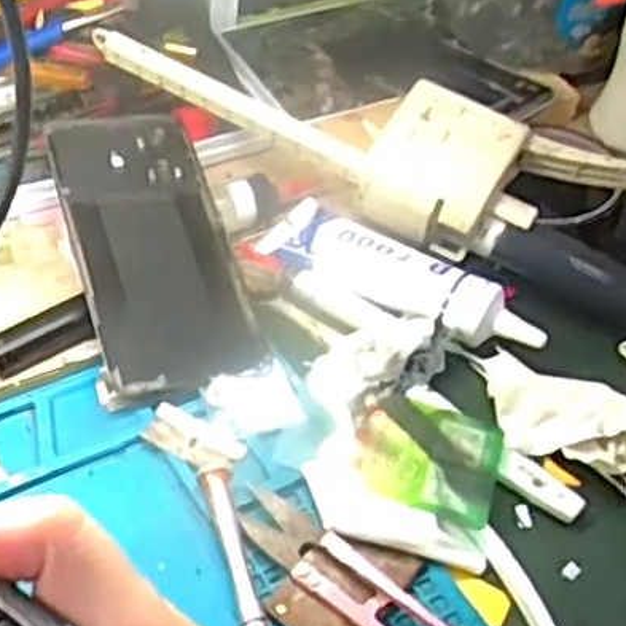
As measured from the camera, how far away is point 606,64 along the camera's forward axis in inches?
23.38

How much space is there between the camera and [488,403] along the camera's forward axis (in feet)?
1.453

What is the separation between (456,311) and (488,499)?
89mm

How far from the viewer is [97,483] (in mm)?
395

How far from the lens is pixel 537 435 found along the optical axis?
442 millimetres

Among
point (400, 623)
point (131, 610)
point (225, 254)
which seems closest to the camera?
point (131, 610)

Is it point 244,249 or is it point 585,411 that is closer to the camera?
point 585,411

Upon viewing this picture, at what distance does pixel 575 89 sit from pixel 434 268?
7.52 inches

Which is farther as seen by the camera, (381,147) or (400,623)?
(381,147)

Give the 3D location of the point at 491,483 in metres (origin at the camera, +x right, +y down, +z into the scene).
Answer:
(0.070, 0.068, 0.408)

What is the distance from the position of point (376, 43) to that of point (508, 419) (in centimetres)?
26.8

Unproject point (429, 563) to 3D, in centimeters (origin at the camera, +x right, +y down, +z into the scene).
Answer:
(4.4, 9.5, 38.6)

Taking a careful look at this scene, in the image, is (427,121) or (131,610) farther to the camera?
(427,121)

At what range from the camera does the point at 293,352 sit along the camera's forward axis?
448 millimetres

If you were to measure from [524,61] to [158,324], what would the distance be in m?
0.296

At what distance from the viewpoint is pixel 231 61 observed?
0.572 m

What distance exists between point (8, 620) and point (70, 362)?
0.214m

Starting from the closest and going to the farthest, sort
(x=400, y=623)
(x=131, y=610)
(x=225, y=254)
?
(x=131, y=610) < (x=400, y=623) < (x=225, y=254)

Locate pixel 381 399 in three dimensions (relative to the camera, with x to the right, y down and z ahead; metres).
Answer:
(0.029, 0.036, 0.430)

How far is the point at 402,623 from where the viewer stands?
0.372m

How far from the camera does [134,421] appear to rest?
411mm

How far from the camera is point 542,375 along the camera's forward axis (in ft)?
1.454

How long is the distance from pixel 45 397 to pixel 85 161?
123 millimetres
